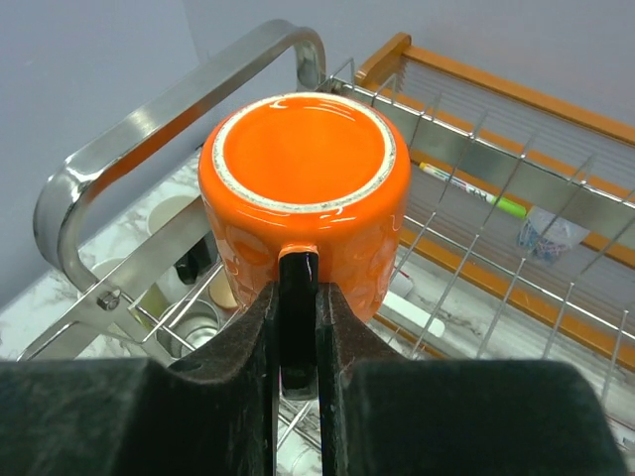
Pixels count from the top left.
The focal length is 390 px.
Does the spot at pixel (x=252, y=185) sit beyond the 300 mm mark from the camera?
No.
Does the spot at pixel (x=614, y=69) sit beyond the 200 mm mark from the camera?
Yes.
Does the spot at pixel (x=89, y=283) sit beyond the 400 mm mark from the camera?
No.
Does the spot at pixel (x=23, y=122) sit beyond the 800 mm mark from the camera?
No.
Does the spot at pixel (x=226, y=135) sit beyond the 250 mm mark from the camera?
No.
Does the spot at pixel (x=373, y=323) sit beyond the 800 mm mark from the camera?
No.
